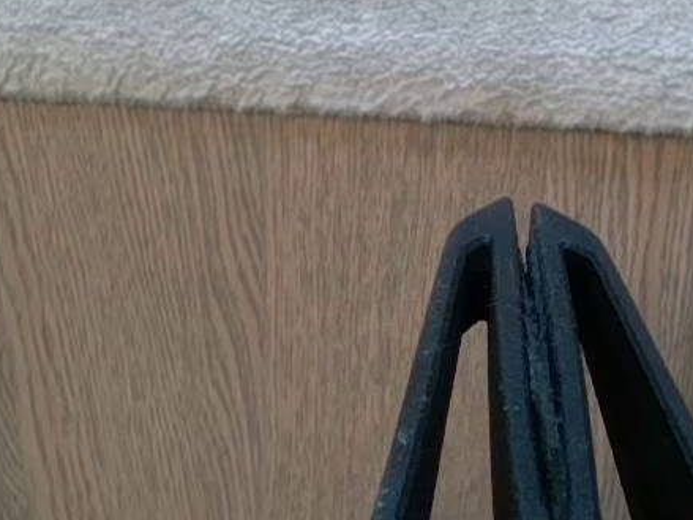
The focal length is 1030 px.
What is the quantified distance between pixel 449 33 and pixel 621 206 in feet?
0.368

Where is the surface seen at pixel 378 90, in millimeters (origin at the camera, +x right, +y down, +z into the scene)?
(15, -72, 440)

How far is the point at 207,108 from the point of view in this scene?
45.3cm

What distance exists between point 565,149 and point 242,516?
0.849ft

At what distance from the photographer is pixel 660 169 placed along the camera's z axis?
1.473ft

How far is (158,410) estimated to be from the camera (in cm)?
52.5

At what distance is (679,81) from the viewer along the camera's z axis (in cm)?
42.0

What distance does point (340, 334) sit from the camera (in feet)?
1.630

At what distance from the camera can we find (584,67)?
1.390 ft

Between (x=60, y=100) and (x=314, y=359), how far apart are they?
16.8 cm

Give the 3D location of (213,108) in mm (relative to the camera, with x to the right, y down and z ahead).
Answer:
(-57, -66, 453)

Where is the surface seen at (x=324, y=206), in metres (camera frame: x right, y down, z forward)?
(-0.009, -0.024, 0.473)

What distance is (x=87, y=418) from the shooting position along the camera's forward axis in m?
0.531

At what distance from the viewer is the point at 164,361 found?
51.3cm

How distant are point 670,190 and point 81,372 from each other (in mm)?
301

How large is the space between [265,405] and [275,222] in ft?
0.325

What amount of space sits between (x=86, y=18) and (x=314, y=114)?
0.340ft

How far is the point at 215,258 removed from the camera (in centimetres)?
48.9
